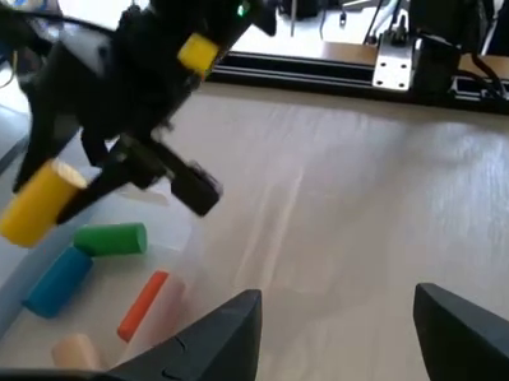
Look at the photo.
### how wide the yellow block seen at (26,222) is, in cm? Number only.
2.8

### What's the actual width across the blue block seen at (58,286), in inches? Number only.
1.1

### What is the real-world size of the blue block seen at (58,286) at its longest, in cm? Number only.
6.4

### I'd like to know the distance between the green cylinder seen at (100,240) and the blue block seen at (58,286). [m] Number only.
0.053

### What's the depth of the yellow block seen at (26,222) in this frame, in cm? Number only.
28.0

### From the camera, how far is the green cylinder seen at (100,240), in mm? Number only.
380

